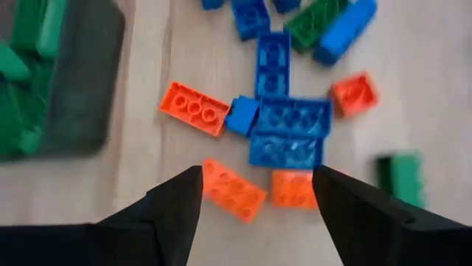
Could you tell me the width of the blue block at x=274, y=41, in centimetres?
~3.1 centimetres
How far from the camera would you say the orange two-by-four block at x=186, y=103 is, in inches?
~8.9 inches
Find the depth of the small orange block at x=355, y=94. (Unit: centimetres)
~21.0 centimetres
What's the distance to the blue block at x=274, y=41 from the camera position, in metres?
~0.229 metres
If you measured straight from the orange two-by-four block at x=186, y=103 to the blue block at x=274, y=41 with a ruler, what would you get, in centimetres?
~10.4 centimetres
